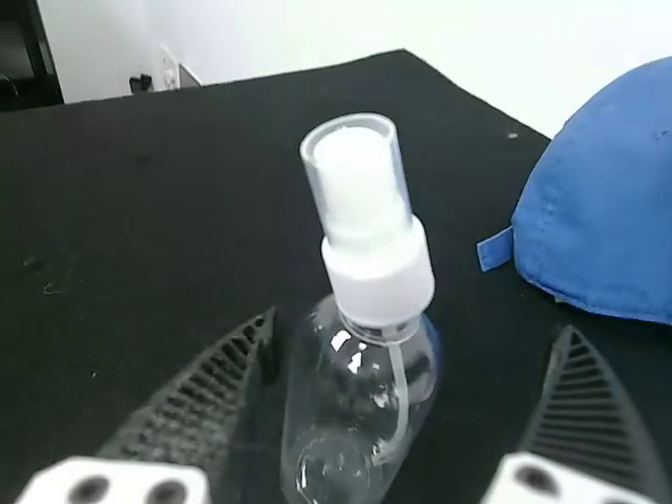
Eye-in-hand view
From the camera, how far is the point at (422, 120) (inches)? approx. 16.1 in
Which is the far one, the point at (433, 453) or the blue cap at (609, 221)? the blue cap at (609, 221)
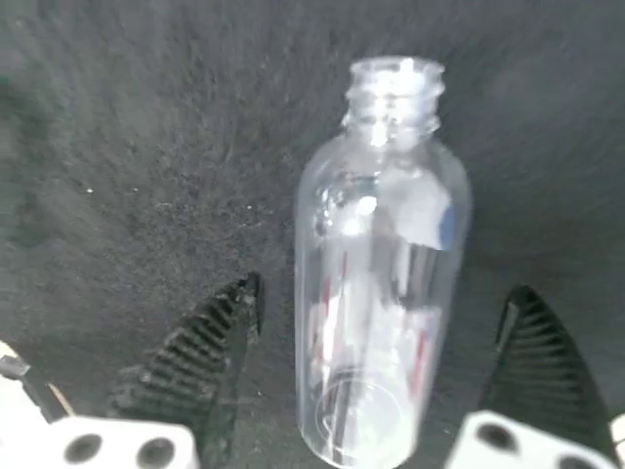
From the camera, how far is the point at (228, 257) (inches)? approx. 5.7 in
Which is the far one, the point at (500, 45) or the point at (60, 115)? the point at (60, 115)
